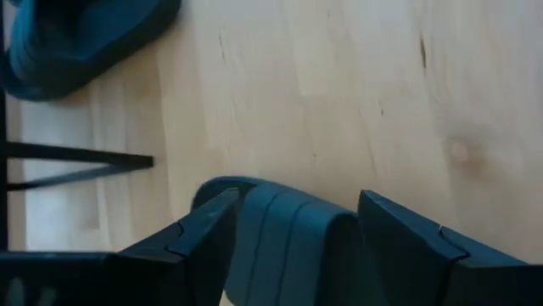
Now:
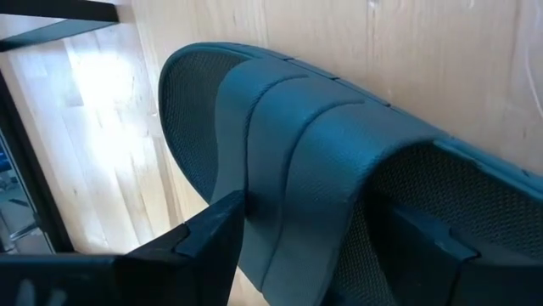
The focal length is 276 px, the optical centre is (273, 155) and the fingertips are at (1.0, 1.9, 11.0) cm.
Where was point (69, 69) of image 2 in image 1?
[95, 200]
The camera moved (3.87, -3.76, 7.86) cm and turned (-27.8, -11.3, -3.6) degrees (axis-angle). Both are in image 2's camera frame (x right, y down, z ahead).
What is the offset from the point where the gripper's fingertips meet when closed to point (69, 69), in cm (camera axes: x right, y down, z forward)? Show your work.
Match in image 1: (95, 200)
Lens distortion: small
With the camera's turn undone = (95, 200) rotated by (27.8, 11.3, 3.6) degrees = (160, 55)
Shift in x = 160 - 69 = 91 px
Pixels from centre = 160 - 273 = -113 px
Depth = (focal length · move right - pixels from centre · move ahead) / shift = (276 · 3.87 - (-113) · 7.86) / 91 = (1068.12 - (-888.18)) / 91 = 1956.3 / 91 = 21.5 cm
Right of the camera ≈ -16.1 cm
Down from the camera ≈ -6.8 cm
Offset = (right, down, depth) - fingertips = (-16.1, -6.8, 21.5) - (1.0, 1.9, 11.0) = (-17.1, -8.7, 10.5) cm
If I closed now, would that point be between the fingertips? no
